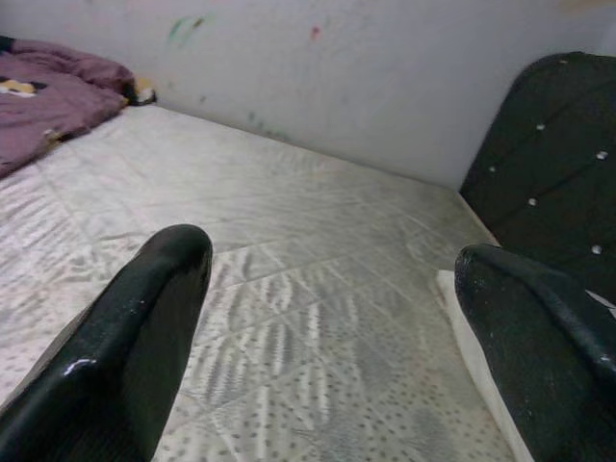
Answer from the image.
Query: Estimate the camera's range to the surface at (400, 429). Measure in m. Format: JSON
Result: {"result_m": 0.532}
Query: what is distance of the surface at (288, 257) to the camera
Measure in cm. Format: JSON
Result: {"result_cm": 80.8}
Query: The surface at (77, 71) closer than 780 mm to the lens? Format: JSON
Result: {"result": false}
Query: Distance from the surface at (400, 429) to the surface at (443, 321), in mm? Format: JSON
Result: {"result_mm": 293}
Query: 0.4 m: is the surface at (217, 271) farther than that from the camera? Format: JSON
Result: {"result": true}
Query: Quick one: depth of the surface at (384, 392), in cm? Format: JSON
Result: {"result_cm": 57.9}
